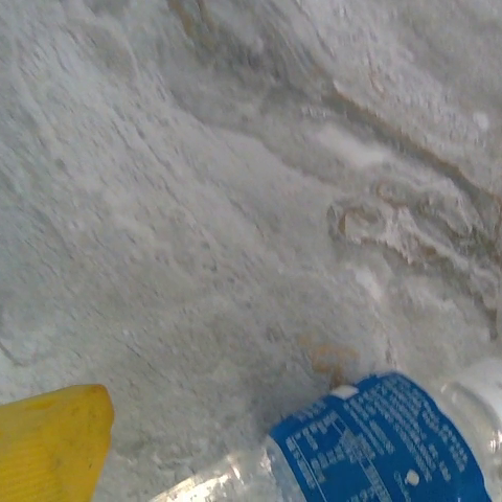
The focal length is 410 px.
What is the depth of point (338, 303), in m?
0.177
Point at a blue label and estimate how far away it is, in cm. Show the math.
Location: (374, 441)
Edge pixels: (272, 437), (461, 437)
Span in pixels = 461 − 272 = 189 px
True span ≈ 5.9 cm
Distance from the camera = focal length × true span ÷ span in pixels = 410 × 5.9 ÷ 189 = 12.8 cm
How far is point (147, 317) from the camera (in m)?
0.154
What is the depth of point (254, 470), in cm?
15.3
